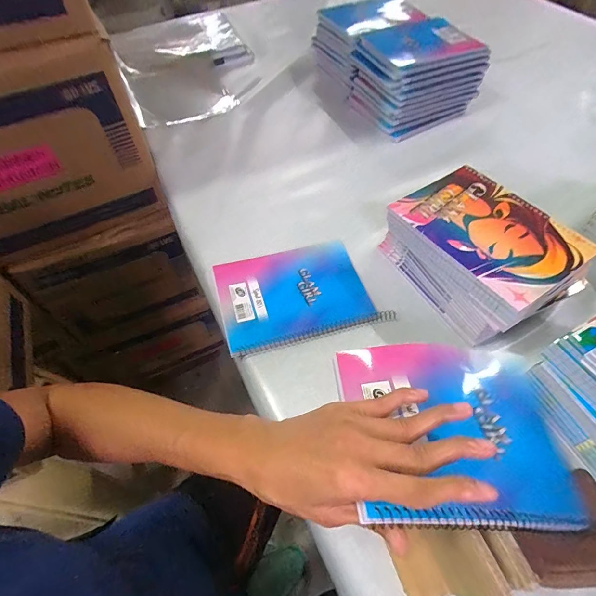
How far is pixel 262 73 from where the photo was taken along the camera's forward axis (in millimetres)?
901

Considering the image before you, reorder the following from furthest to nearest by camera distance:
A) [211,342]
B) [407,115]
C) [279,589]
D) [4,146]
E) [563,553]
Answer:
[211,342], [279,589], [407,115], [4,146], [563,553]

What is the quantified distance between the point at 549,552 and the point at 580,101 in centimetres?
92.5

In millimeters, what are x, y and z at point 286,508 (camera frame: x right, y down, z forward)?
(-8, 141, 241)

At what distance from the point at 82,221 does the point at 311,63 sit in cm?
62.5

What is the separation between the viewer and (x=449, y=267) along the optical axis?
43.6 centimetres

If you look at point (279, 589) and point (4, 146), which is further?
point (279, 589)

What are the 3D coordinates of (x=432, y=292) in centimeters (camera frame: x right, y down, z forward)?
(18.4, -0.7, 50.0)

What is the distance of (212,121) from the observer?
780 mm

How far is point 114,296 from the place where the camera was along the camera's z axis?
2.785ft

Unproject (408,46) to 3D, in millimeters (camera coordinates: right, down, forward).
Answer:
(221, -505, 734)

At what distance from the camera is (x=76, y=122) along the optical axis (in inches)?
22.16

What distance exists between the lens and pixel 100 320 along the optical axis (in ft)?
2.905

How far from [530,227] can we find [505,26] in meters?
1.028

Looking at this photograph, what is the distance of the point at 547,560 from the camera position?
315 mm

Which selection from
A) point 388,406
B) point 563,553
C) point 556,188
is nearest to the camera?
point 388,406

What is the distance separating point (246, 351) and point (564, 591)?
0.378 metres

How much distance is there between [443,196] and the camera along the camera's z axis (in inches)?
18.77

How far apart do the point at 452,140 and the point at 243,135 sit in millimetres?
421

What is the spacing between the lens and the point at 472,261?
1.347 feet

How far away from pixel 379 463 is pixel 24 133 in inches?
24.47

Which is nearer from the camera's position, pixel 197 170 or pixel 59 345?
pixel 197 170
